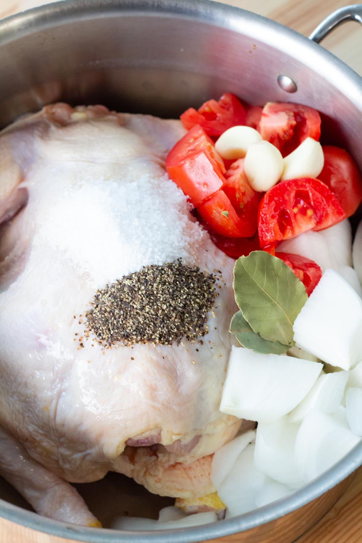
Query: What's the range from the camera to the peeled garlic clove near x=263, y=165 (mm)? Return JSON.
Result: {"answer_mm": 449}
Query: For this image, determine the depth of the spot at x=193, y=425. In mm, please. Return JSON.
Result: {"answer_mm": 401}
Query: distance from camera to the chopped tomato near x=295, y=210 (mm)? Return JSON.
Result: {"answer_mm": 449}
